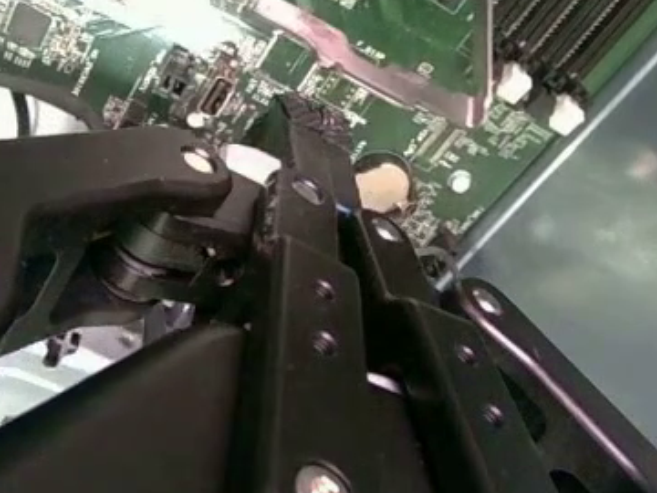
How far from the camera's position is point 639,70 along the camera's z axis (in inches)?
8.79

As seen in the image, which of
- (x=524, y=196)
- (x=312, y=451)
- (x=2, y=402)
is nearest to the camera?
(x=312, y=451)

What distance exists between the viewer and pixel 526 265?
9.28 inches

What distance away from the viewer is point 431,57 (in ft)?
0.73

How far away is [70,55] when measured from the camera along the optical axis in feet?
0.69

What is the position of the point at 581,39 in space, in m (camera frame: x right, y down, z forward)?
(0.075, -0.062, 0.221)

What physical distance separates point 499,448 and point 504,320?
0.128 ft

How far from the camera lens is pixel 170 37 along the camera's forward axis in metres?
0.21

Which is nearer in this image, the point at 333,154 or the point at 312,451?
the point at 312,451

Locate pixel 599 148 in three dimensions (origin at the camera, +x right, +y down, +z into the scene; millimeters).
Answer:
(82, -30, 227)

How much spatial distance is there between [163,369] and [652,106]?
0.18 meters

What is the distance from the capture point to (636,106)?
220mm

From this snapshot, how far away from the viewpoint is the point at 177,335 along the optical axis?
3.30 inches

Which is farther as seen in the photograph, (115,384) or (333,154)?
(333,154)

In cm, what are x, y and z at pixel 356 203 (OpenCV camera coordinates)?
(0.5, -0.8, 13.6)

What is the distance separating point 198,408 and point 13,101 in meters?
0.18

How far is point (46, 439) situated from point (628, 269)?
17.3cm

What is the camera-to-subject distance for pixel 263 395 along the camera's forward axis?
7.3 cm

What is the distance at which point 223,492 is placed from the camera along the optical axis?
6.8 cm

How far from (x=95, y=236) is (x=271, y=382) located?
4.5 cm

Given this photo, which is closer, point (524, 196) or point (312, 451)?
point (312, 451)

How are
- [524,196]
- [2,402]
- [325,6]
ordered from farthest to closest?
[524,196] → [325,6] → [2,402]
